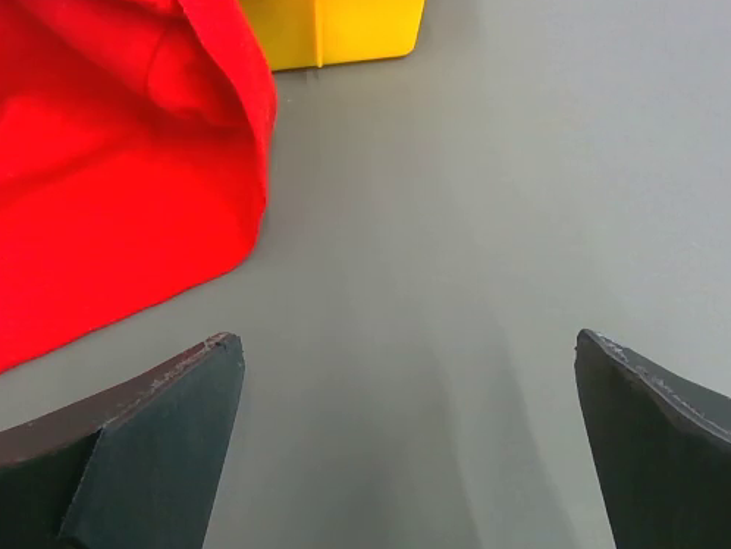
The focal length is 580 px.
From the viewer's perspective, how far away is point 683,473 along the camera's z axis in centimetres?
8.7

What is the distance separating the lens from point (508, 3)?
308mm

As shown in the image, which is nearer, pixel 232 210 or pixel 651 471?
pixel 651 471

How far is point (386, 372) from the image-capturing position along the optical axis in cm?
20.1

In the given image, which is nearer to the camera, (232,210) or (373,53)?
(232,210)

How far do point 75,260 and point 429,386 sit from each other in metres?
0.137

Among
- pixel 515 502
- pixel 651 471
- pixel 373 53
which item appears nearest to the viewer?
pixel 651 471

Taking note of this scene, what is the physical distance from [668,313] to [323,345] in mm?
134

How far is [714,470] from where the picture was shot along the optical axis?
78 mm

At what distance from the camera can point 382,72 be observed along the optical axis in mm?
275

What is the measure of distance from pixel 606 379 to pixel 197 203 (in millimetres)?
164

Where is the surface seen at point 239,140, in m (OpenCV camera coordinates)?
(-0.048, -0.052, 0.226)

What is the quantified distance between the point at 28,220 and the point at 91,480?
6.79 inches

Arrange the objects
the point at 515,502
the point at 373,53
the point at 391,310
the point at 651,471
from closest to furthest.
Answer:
the point at 651,471, the point at 515,502, the point at 391,310, the point at 373,53

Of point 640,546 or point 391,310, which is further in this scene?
point 391,310

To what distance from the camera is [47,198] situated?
0.743 ft

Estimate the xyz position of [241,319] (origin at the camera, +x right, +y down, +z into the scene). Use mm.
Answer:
(-44, 16, 209)

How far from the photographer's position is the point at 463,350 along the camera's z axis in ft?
0.675

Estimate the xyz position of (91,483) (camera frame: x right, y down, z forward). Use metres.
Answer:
(-0.039, 0.030, 0.083)

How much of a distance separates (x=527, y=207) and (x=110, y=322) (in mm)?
167

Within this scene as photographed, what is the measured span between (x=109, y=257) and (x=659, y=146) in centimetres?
24.2

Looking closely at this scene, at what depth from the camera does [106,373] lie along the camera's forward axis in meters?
0.198

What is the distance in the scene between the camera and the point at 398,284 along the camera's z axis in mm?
218
